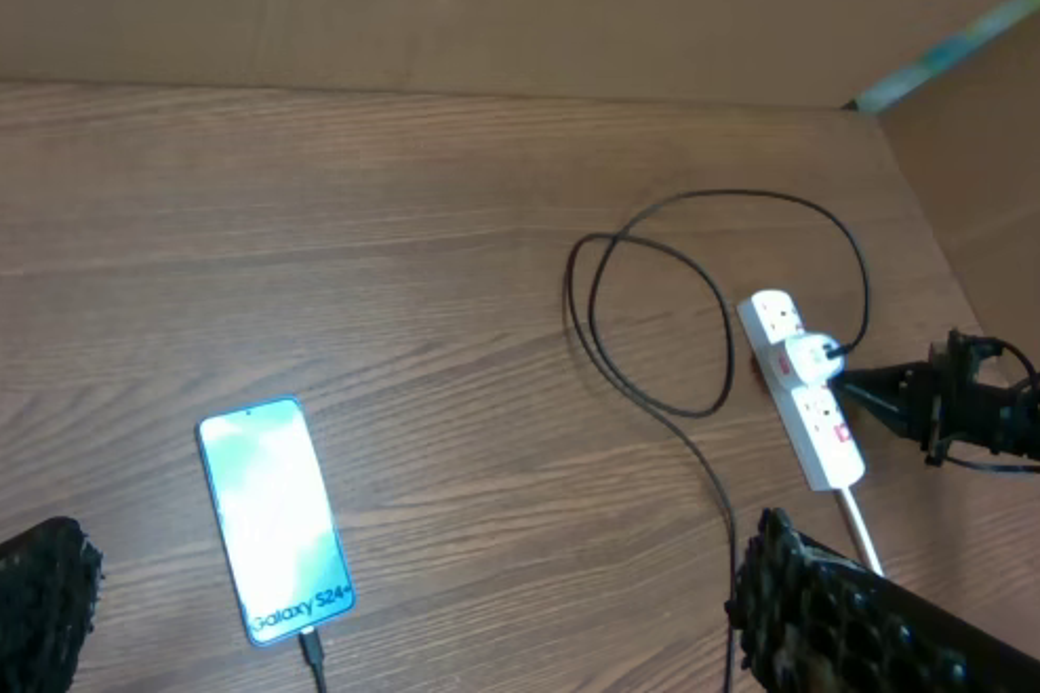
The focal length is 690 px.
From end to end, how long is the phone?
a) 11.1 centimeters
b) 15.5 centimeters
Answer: b)
